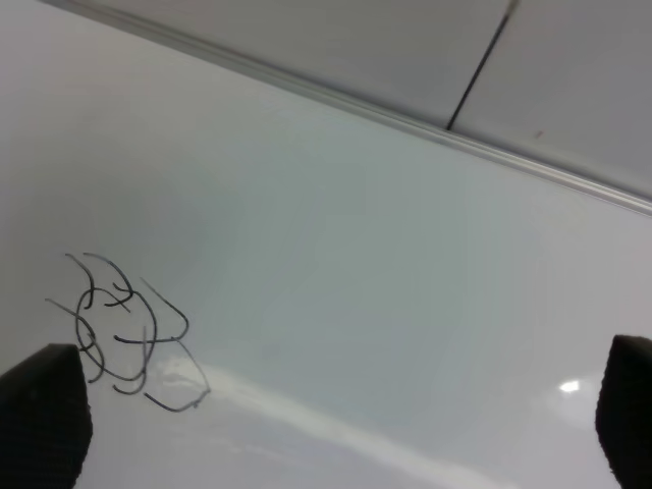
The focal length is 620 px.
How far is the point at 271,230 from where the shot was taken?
0.53 m

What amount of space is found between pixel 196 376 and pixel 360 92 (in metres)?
0.31

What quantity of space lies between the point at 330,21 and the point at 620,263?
0.33m

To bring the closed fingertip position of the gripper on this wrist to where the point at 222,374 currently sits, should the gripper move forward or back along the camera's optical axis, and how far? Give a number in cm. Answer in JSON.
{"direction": "forward", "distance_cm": 35.6}

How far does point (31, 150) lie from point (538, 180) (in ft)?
1.50

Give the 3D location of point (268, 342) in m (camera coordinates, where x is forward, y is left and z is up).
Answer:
(0.491, 0.047, -0.077)

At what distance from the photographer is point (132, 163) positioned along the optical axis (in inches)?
21.46

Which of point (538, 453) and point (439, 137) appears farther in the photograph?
point (439, 137)

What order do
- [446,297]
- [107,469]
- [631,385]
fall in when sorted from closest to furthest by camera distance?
[631,385] < [107,469] < [446,297]

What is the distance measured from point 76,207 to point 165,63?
168 mm

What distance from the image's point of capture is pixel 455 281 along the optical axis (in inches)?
20.96

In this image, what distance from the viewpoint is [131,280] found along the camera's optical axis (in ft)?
1.64

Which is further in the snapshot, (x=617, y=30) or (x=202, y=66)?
(x=202, y=66)

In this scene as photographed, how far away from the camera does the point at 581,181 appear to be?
23.26 inches

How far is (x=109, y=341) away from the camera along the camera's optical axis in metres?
0.48

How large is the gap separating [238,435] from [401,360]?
0.14 m

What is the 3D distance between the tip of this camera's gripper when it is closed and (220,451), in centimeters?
36.2

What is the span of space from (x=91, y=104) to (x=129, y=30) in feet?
0.31

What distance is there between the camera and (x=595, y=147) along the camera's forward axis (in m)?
0.57

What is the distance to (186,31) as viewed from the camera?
23.79 inches

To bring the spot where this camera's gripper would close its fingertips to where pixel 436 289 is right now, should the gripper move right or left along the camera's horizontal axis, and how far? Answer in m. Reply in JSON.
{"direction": "right", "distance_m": 0.089}

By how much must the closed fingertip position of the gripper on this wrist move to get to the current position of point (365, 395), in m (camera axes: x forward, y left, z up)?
(0.364, -0.026, -0.087)

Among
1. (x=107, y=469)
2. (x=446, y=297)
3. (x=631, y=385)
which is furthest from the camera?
(x=446, y=297)

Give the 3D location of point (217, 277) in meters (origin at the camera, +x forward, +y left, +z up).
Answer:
(0.509, 0.091, -0.026)

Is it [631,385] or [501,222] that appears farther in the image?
[501,222]

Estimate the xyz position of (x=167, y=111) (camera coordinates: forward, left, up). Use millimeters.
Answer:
(572, 147, 123)

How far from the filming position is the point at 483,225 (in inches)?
21.98
